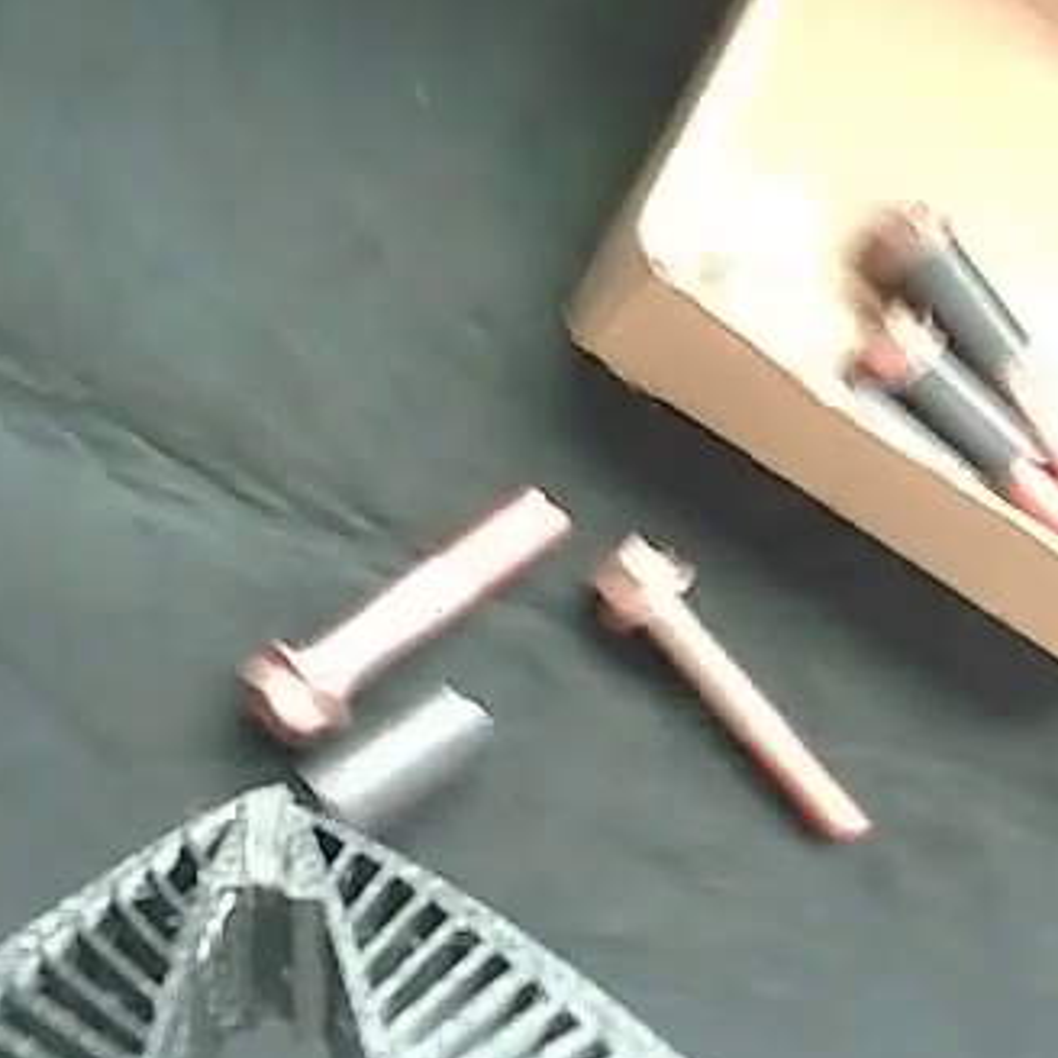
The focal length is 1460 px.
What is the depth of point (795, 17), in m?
0.310
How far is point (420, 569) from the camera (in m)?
0.271
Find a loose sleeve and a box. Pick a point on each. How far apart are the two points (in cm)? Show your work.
Loose sleeve: pixel (401, 749), depth ≈ 26.1 cm
Box: pixel (704, 343), depth ≈ 27.0 cm
Gap across the image ≈ 9.3 cm
Depth gap = 27.0 − 26.1 = 0.9 cm
Straight-line distance = √(gap across the image² + depth gap²) = √(9.3² + 0.9²) = 9.3 cm
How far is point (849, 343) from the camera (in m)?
0.306
